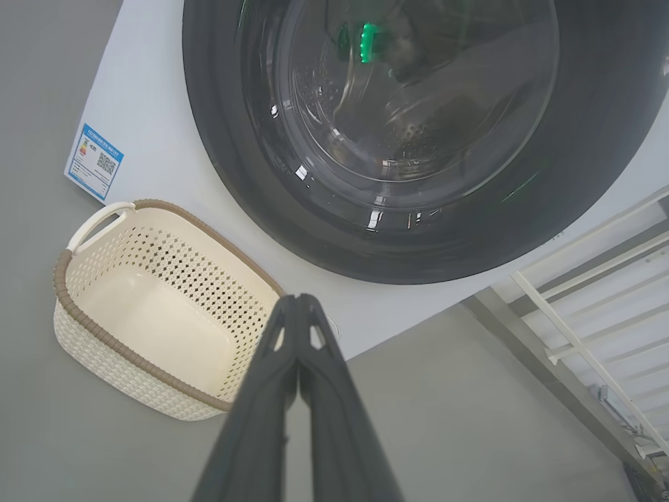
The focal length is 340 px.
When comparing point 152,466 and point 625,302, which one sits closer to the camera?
point 152,466

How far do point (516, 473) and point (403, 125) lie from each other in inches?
42.43

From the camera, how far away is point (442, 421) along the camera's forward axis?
87.4 centimetres

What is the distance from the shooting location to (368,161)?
17.52 inches

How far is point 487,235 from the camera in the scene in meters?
0.413

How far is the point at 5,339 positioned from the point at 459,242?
540 millimetres

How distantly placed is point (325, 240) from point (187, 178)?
8.47 inches

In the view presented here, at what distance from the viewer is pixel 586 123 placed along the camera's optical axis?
0.340 m

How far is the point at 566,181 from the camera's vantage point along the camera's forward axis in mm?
368

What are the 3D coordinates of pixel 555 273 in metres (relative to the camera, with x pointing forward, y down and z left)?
(1.421, 0.091, -0.882)

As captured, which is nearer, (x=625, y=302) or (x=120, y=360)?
(x=120, y=360)

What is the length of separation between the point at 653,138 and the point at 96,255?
0.649 m

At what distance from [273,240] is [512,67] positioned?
0.355m

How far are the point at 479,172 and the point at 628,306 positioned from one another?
1.409 m

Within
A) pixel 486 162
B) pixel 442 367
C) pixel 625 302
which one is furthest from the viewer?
pixel 625 302

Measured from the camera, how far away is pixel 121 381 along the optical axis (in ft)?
1.171

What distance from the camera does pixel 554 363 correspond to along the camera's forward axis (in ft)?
4.962

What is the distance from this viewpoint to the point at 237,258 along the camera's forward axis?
1.660ft

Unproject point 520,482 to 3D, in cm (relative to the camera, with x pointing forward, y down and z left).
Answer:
(99.0, 65.3, -52.4)

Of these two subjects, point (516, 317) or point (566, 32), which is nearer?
point (566, 32)

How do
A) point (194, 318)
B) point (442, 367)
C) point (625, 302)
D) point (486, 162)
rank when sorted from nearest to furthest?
point (486, 162) < point (194, 318) < point (442, 367) < point (625, 302)

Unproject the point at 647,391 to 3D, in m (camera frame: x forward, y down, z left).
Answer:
(1.524, 0.608, -1.354)

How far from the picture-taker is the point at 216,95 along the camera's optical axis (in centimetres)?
36.5
